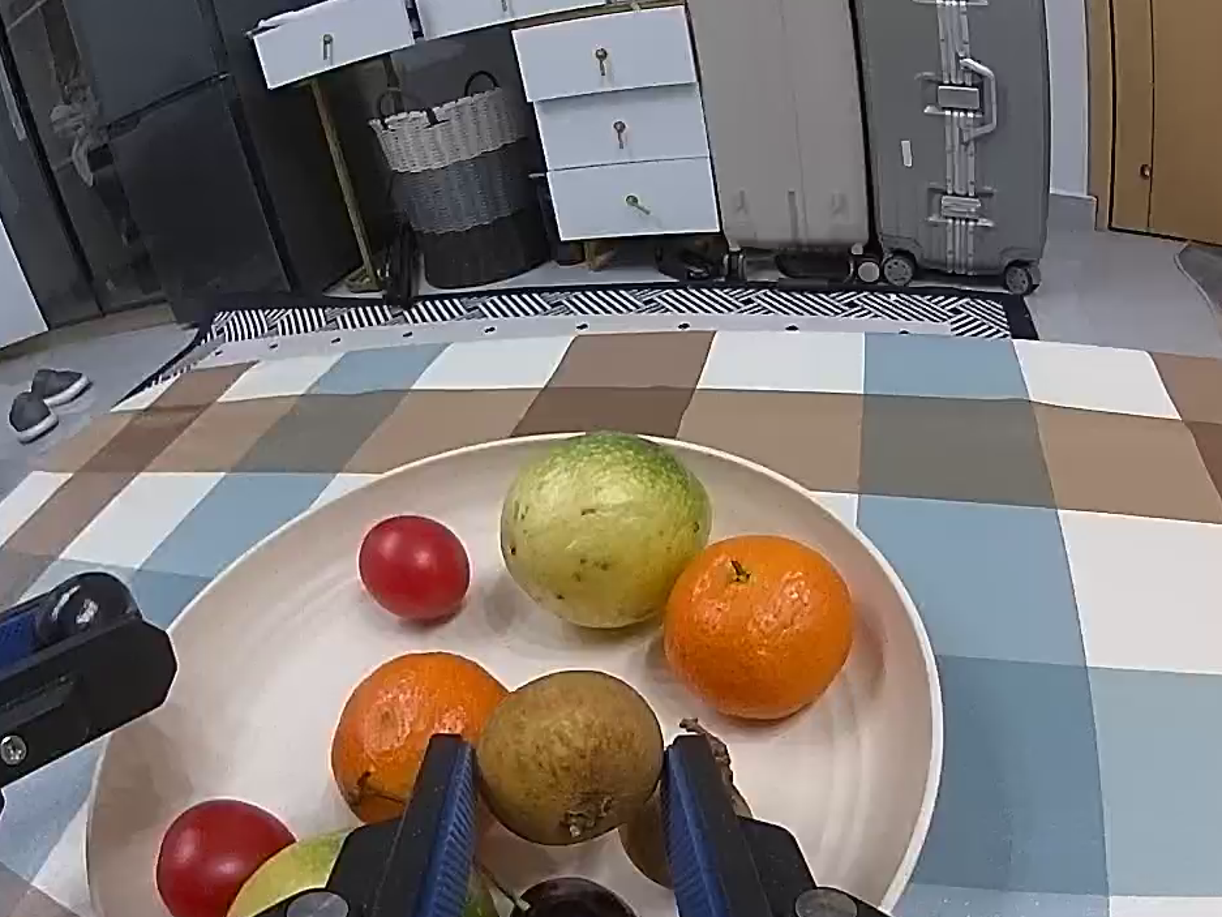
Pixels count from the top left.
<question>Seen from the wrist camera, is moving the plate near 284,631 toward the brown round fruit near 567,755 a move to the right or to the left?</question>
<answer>right</answer>
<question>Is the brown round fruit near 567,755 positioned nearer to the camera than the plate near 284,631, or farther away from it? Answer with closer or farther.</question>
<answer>closer</answer>
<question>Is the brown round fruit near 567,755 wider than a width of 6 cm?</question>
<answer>no</answer>
